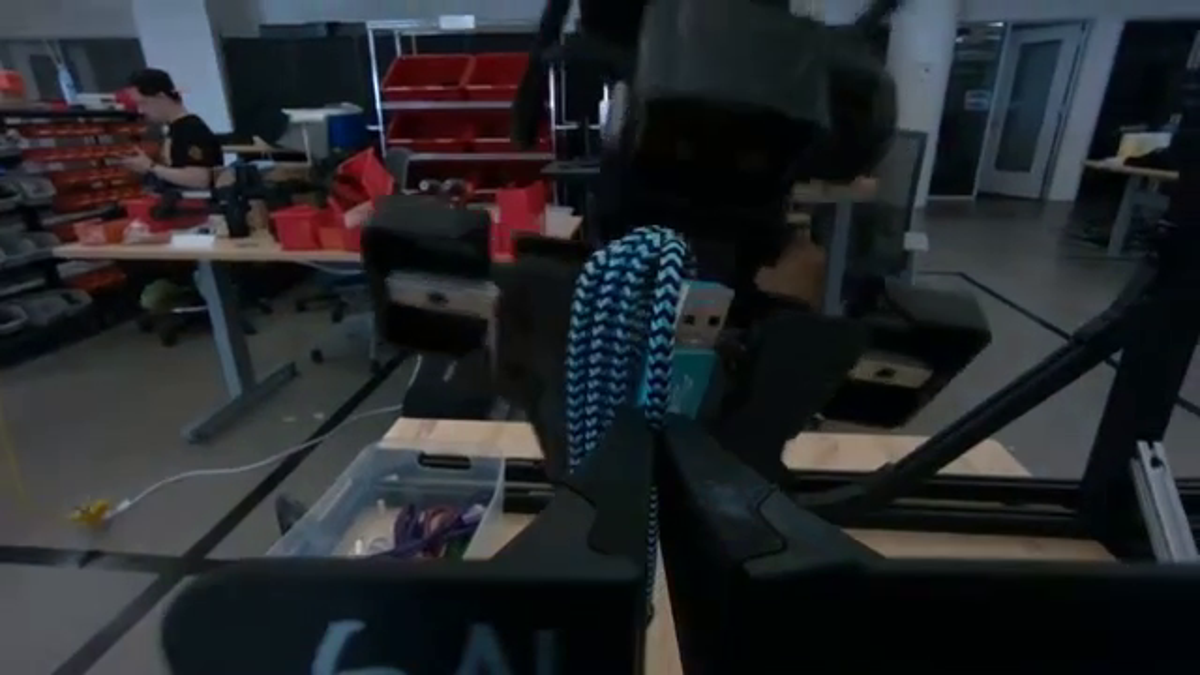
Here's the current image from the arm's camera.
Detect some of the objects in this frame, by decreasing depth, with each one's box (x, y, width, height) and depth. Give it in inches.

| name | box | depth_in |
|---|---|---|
| wooden desk | [1084, 159, 95, 98] | 179.6 |
| red storage bin | [381, 54, 90, 47] | 147.4 |
| red storage bin | [388, 111, 86, 41] | 146.2 |
| red storage bin | [465, 52, 64, 49] | 145.9 |
| wooden desk | [54, 208, 525, 234] | 106.3 |
| red storage bin | [122, 195, 86, 37] | 91.5 |
| red storage bin | [73, 218, 58, 28] | 87.4 |
| clear plastic bin | [266, 441, 238, 118] | 24.1 |

